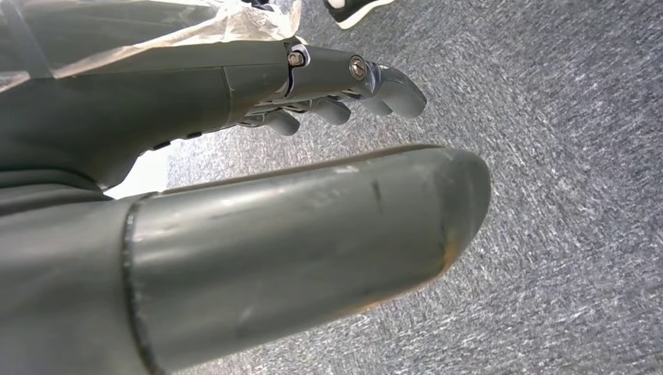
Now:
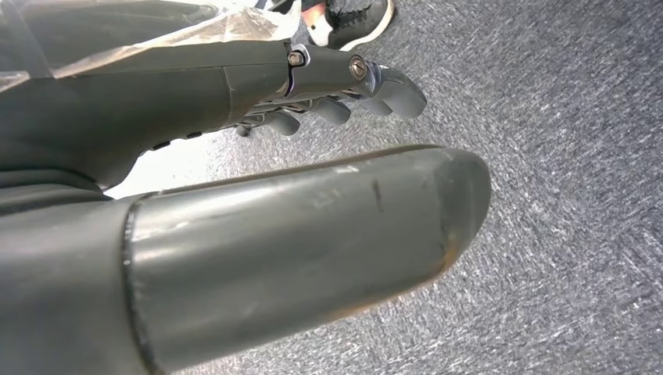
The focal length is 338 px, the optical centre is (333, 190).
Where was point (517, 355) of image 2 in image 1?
[534, 333]
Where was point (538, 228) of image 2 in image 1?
[564, 206]
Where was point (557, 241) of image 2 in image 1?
[584, 220]
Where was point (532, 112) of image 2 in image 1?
[566, 83]
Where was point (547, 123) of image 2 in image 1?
[582, 94]
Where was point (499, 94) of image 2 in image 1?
[530, 63]
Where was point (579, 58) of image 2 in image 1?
[624, 23]
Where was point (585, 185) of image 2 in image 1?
[620, 162]
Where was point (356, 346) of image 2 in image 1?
[366, 318]
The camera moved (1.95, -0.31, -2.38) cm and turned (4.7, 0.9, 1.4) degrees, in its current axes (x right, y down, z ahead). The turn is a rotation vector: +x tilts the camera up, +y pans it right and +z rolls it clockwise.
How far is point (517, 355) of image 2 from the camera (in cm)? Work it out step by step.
Match in image 1: (534, 333)
Lens distortion: small
Without the rotation = (534, 333) rotated by (-4.7, -0.9, -1.4) degrees = (538, 360)
Disparity in x = 538 - 517 = 21 px
Pixels from centre = 538 - 333 = 205 px
Depth = (focal length · move right - pixels from centre · move ahead) / disparity = (338 · 1.95 - 205 · (-2.38)) / 21 = (659.1 - (-487.9)) / 21 = 1147 / 21 = 54.6 cm
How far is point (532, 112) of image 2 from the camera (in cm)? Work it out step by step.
Match in image 1: (566, 83)
Lens distortion: small
Without the rotation = (566, 83) rotated by (-4.7, -0.9, -1.4) degrees = (551, 108)
Disparity in x = 551 - 532 = 19 px
Pixels from centre = 551 - 333 = 218 px
Depth = (focal length · move right - pixels from centre · move ahead) / disparity = (338 · 1.95 - 218 · (-2.38)) / 19 = (659.1 - (-518.84)) / 19 = 1177.94 / 19 = 62.0 cm
